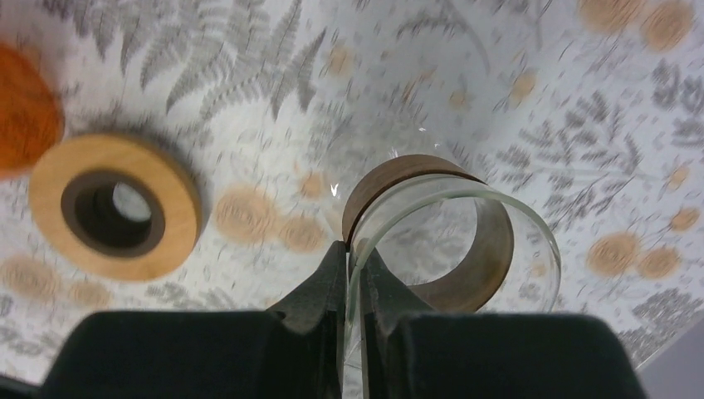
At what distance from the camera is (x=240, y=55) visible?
0.212 meters

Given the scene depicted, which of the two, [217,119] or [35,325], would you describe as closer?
[217,119]

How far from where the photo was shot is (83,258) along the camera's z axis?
0.234 m

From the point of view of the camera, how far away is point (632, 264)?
0.926ft

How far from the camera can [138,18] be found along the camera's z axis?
20.2cm

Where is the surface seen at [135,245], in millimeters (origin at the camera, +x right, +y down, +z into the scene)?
(-143, 27, 232)

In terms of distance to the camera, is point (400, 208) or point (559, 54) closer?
point (400, 208)

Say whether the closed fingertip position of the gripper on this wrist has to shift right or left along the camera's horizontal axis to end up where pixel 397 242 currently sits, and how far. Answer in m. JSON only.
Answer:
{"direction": "right", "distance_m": 0.032}

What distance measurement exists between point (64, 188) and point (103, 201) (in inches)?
0.97

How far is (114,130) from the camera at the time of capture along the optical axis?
8.89 inches

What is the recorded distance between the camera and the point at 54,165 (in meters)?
0.209

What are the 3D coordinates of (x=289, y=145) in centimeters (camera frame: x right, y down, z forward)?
(-4.3, -3.8, 23.4)

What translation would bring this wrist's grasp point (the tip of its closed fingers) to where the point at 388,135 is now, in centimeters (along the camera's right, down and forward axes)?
(2.2, -6.3, 8.5)

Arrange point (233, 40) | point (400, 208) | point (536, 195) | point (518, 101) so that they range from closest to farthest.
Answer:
point (400, 208), point (233, 40), point (518, 101), point (536, 195)

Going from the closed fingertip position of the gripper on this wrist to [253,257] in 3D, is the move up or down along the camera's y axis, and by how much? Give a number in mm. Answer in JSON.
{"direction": "down", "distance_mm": 21}

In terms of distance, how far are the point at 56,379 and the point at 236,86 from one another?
212mm

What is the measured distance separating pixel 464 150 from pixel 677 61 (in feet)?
0.461

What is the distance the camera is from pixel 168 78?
0.215 m

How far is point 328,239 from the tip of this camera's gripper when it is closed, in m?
0.115

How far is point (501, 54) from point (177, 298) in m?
0.287

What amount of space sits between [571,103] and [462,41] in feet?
0.275

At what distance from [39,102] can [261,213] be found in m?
0.148

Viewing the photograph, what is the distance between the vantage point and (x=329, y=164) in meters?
0.240

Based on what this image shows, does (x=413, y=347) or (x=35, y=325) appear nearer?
(x=413, y=347)

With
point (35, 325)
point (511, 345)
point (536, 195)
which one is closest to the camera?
point (511, 345)

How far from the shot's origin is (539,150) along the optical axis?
0.794 ft

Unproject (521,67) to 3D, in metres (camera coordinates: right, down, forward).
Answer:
(0.103, -0.084, 0.221)
